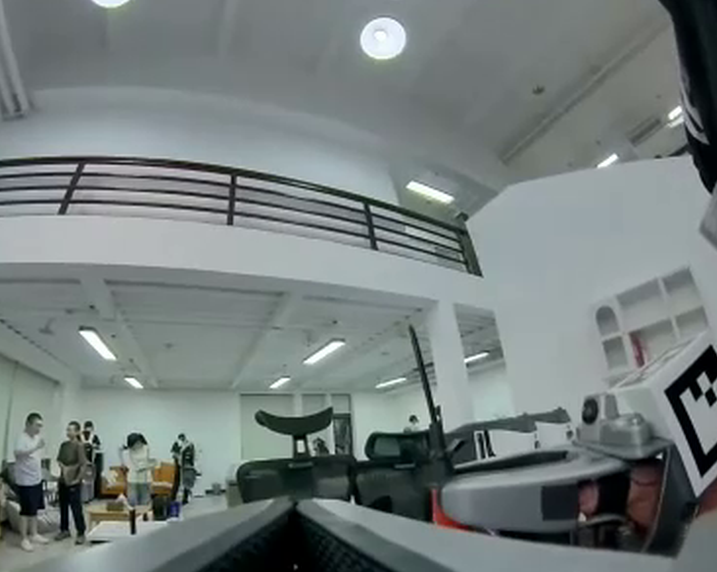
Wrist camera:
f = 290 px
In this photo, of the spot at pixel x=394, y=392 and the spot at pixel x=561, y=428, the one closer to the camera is the spot at pixel x=561, y=428.
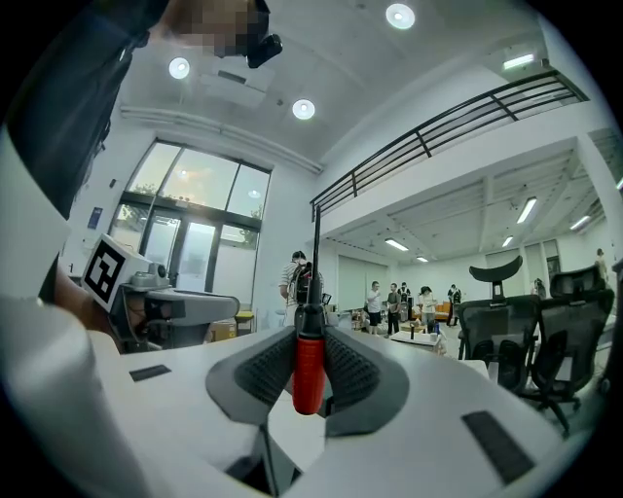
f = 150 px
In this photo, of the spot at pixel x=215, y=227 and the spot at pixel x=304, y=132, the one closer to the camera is the spot at pixel x=215, y=227.
